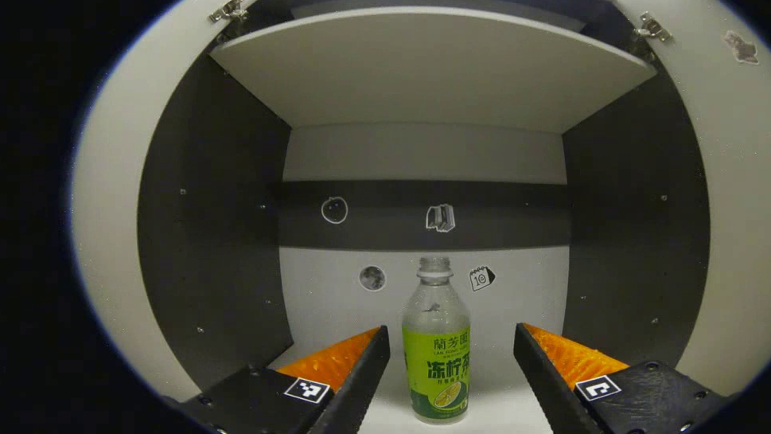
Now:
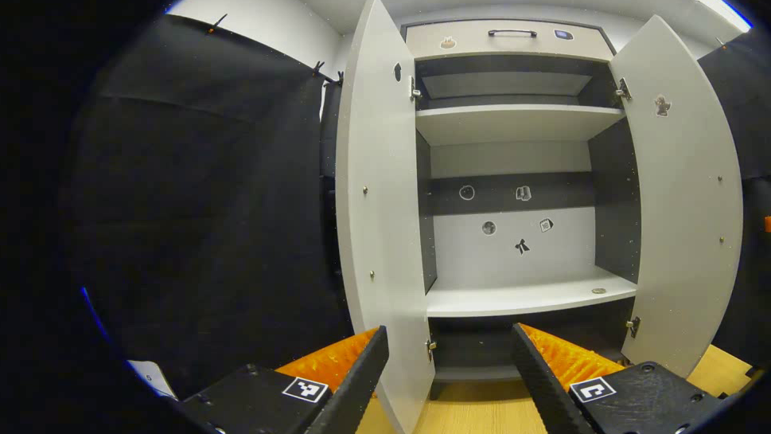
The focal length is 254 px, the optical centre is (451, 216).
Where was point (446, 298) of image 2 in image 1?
hidden
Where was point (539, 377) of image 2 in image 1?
on the gripper
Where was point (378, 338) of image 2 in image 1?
on the gripper
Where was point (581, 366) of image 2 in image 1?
on the gripper
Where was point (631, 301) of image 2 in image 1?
hidden
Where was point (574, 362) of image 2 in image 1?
on the gripper
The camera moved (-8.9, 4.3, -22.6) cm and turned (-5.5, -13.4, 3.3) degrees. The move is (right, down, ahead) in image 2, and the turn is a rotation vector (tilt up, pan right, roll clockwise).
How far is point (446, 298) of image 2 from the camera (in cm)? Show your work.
In image 1: hidden, so can't triangulate
Depth: about 52.4 cm
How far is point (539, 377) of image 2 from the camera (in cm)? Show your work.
In image 1: it moves with the camera, so can't triangulate
Depth: about 8.9 cm
